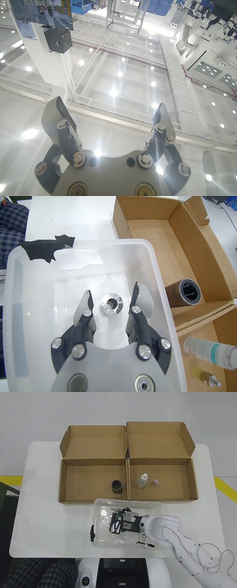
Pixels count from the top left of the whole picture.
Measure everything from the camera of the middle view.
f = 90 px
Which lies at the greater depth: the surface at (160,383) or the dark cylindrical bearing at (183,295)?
the dark cylindrical bearing at (183,295)
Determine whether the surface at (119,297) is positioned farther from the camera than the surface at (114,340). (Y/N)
N
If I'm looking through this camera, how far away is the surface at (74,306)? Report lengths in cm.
18.7 centimeters
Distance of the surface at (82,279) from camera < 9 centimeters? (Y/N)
N
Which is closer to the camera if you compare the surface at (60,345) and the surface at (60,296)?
the surface at (60,345)
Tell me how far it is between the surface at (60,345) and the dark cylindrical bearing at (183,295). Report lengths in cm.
18.6 centimeters
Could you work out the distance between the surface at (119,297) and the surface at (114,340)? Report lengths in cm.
9.8 centimeters
